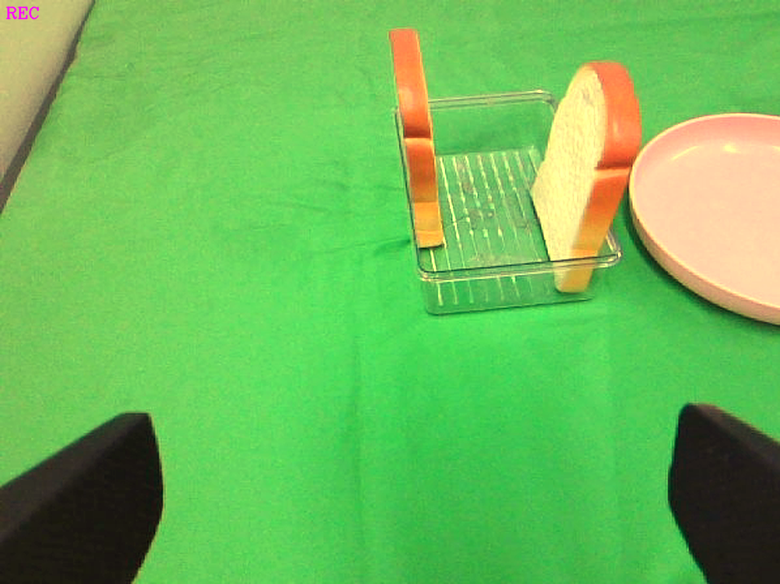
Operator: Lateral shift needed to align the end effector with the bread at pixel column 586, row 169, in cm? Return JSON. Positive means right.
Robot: {"right_cm": 11}
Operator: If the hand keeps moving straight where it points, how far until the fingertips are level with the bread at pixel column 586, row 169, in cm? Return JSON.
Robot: {"result_cm": 29}
